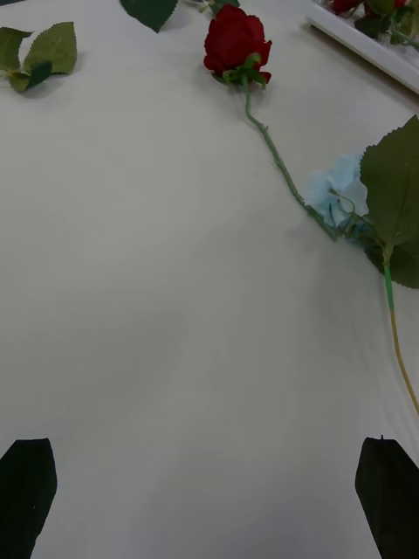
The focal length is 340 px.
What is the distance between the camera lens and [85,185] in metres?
0.297

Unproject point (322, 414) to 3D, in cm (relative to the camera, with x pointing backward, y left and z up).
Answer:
(-26.0, -8.8, -10.3)

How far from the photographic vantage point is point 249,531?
0.684 ft

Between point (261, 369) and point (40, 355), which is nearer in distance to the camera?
point (40, 355)

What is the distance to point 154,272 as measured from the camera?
0.905 feet

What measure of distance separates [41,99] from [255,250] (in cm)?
25.5

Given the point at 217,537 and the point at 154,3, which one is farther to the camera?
the point at 154,3

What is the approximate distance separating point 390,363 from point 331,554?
15.8cm

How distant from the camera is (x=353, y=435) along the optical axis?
0.260 metres

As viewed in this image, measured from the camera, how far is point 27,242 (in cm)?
25.6

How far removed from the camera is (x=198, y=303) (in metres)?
0.275

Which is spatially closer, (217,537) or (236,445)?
(217,537)

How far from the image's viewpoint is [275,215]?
350mm

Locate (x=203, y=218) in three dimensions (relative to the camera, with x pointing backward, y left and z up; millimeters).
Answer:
(-319, 4, 57)

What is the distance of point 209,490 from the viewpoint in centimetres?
21.3

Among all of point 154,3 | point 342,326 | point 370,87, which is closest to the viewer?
point 342,326

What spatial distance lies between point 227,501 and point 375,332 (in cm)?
19.8

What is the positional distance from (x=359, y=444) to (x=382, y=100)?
1.800 ft

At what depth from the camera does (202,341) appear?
260 millimetres

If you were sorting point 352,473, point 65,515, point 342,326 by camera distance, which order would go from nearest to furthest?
point 65,515 → point 352,473 → point 342,326

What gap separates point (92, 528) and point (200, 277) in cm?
18.1

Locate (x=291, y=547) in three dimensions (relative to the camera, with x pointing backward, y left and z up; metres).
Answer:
(-0.211, -0.052, -0.167)

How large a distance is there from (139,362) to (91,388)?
35 mm
